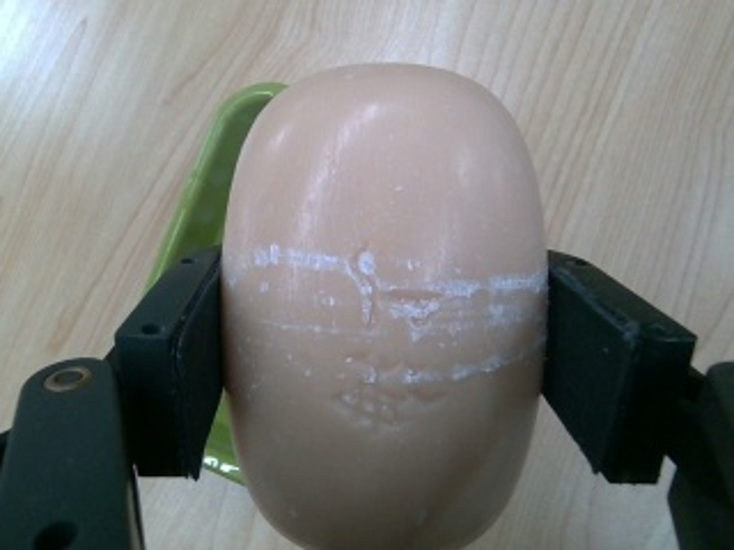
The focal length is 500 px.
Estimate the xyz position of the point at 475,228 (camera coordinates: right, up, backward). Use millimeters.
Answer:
(16, 7, -75)

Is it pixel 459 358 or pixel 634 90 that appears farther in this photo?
pixel 634 90

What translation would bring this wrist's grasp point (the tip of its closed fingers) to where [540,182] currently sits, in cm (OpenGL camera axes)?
(6.5, 4.3, -8.1)

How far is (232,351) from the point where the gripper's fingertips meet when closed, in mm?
40

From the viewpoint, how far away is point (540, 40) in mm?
203

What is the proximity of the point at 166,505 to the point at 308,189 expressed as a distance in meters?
0.168

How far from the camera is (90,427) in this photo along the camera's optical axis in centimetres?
5.7

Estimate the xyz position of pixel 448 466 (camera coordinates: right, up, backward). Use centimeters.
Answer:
(1.2, -2.9, -7.6)

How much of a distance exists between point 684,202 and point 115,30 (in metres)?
0.248

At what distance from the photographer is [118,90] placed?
0.214m

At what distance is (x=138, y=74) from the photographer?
21.5 cm

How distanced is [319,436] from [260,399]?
1.1 cm

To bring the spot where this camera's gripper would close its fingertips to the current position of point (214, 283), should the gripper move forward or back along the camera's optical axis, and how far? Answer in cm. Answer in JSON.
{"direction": "back", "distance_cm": 3.1}

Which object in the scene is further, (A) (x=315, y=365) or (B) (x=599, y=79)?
(B) (x=599, y=79)

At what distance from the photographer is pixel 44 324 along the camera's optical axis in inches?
7.97

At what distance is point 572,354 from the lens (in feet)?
0.271

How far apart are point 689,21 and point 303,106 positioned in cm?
19.2

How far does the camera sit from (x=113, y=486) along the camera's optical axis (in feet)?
0.162

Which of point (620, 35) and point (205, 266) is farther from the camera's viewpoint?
point (620, 35)

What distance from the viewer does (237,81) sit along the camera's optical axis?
21.0 cm

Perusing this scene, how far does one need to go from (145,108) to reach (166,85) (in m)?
0.014

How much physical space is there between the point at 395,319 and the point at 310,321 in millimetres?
12

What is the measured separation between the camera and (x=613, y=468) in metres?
0.075

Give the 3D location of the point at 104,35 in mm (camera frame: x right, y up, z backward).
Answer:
(-121, 110, -218)

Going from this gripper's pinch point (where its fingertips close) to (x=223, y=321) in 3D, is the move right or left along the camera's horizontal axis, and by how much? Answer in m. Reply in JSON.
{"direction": "left", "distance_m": 0.025}
